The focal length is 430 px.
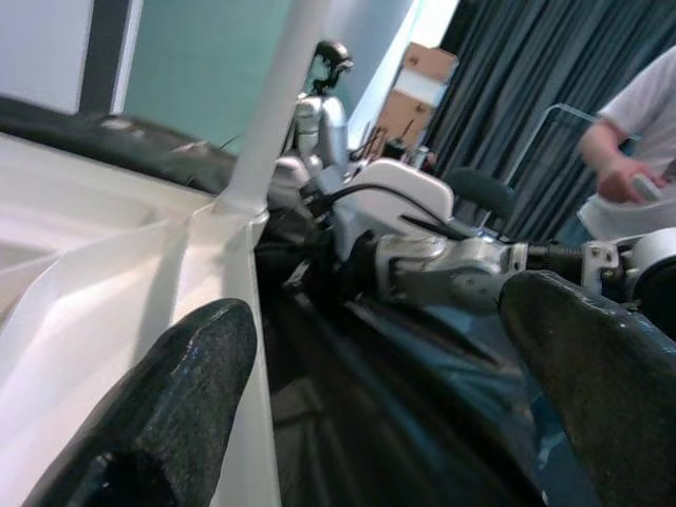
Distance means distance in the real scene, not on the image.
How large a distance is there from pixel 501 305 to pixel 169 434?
8.1cm

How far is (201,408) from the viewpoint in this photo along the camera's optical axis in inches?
2.72

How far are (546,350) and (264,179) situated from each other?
29.9 cm

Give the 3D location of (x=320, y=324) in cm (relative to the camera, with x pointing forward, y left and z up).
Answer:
(39.7, 2.0, -6.7)

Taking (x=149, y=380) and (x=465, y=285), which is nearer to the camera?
(x=149, y=380)

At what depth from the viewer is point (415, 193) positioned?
1.188 feet

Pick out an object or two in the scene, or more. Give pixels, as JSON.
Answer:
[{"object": "white shirt", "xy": [657, 114]}]

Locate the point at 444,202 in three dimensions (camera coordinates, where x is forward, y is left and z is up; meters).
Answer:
(0.362, -0.086, 0.043)

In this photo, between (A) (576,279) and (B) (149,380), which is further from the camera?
(A) (576,279)

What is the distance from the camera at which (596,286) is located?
0.300 metres

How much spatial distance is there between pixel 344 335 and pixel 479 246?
143 millimetres

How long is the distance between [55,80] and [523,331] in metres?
1.051

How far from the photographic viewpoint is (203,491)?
0.069m

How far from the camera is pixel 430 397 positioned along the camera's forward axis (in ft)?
1.162

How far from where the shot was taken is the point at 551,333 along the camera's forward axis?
85 millimetres

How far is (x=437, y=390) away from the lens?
1.184 ft

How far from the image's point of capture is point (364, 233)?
1.279 feet
